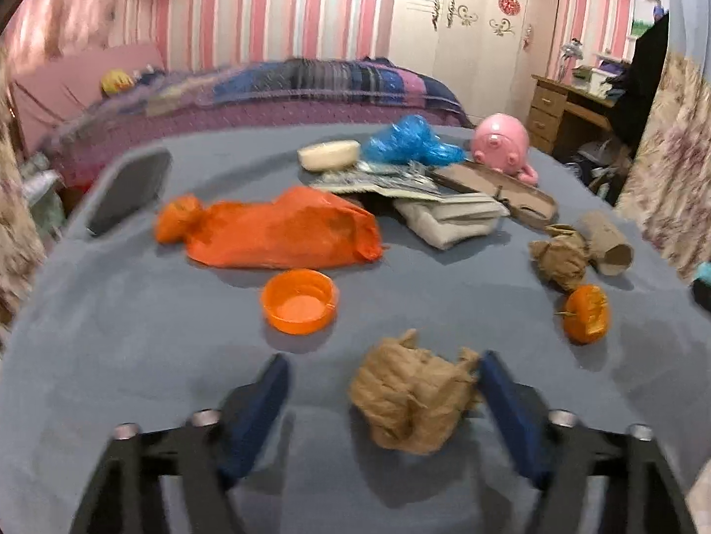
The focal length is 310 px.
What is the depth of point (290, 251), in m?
0.184
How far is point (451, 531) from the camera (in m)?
0.088
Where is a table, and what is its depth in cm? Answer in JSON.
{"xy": [136, 341], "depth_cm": 13.0}
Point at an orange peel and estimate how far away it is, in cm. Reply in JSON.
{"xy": [586, 313], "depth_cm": 15.7}
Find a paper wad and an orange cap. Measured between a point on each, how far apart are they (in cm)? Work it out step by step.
Paper wad: pixel (413, 396), depth ~ 10.2 cm
Orange cap: pixel (299, 307), depth ~ 16.5 cm
Gap across the image ~ 6.3 cm
Depth gap = 16.5 - 10.2 = 6.3 cm
Total distance = sqrt(gap across the image**2 + depth gap**2) = sqrt(6.3**2 + 6.3**2) = 8.9 cm
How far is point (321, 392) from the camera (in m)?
0.131
